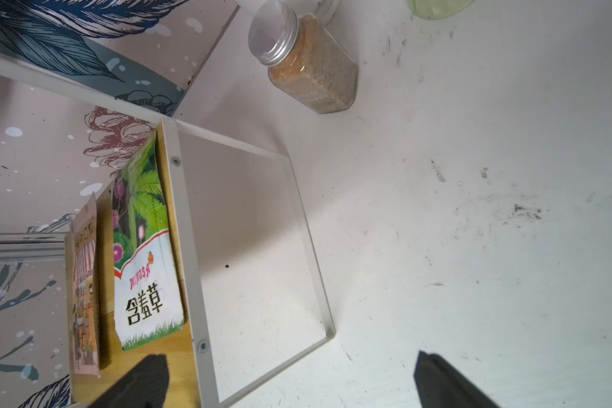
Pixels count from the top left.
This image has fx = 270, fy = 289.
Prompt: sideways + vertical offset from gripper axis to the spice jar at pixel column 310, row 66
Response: Right: 1.5 cm, up: 9.4 cm.

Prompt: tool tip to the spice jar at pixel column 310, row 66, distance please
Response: 21.0 cm.

